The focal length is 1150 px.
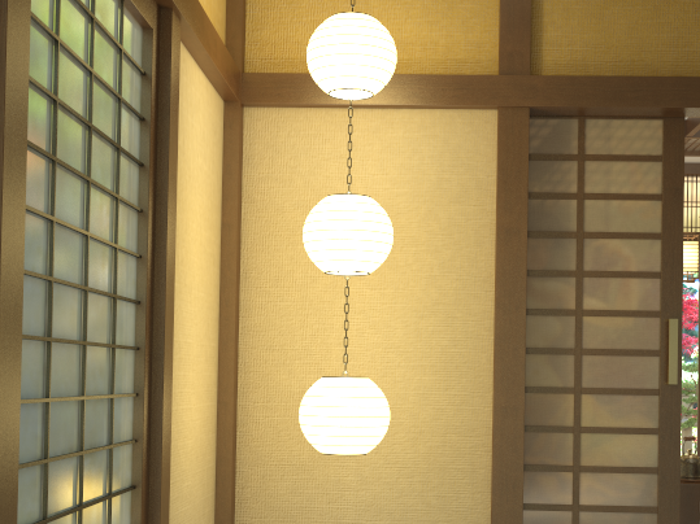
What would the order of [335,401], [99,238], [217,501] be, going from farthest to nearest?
[217,501] > [335,401] > [99,238]

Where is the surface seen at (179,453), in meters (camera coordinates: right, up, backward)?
(-0.65, -0.73, -4.34)

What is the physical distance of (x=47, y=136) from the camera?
2.88m

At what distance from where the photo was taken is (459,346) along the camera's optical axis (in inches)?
204

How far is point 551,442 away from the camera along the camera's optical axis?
525cm

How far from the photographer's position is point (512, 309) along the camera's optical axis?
5.14 m

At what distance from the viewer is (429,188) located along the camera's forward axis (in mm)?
5270

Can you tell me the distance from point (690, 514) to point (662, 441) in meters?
2.24

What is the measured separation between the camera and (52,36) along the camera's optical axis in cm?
290

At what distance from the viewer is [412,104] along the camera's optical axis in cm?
524

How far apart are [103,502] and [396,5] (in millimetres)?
2901

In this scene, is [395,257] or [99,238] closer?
[99,238]

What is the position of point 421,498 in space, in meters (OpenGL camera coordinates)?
(0.32, -1.07, -5.13)

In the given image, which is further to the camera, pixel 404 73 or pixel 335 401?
pixel 404 73

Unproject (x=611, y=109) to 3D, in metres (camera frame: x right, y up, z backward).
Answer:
(1.18, 0.68, -5.24)

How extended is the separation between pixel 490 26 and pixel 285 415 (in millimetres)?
2004

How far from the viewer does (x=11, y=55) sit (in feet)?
7.96

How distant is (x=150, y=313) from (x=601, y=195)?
2.43m

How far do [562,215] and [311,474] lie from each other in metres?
1.66

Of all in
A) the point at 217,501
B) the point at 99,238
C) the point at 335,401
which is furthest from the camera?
the point at 217,501

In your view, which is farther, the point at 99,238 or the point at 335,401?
the point at 335,401

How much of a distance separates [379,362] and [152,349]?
5.18 ft

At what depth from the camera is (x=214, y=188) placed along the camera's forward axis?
5.05 metres
